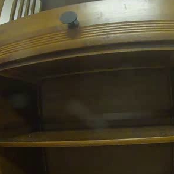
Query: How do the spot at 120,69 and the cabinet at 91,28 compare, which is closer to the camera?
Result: the cabinet at 91,28
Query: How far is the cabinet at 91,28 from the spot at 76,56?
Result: 8.6 cm
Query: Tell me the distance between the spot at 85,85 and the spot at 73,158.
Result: 36.0 cm
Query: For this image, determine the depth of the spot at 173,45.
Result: 40.1 cm
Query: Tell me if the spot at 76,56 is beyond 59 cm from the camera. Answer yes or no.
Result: no
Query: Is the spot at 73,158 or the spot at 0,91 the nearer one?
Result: the spot at 0,91
